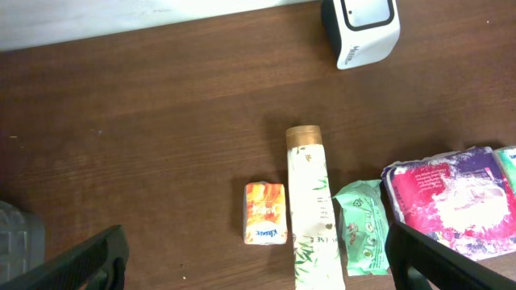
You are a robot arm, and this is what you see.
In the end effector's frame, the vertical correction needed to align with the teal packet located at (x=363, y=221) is 5.8 inches down.
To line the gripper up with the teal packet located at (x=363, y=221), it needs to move 4.9 inches right.
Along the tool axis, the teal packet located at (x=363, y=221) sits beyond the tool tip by 6.7 inches.
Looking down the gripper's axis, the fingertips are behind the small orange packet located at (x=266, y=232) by 7.0 inches.
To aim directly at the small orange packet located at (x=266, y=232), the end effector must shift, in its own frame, down.
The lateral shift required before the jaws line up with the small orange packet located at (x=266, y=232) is 0.4 inches right.
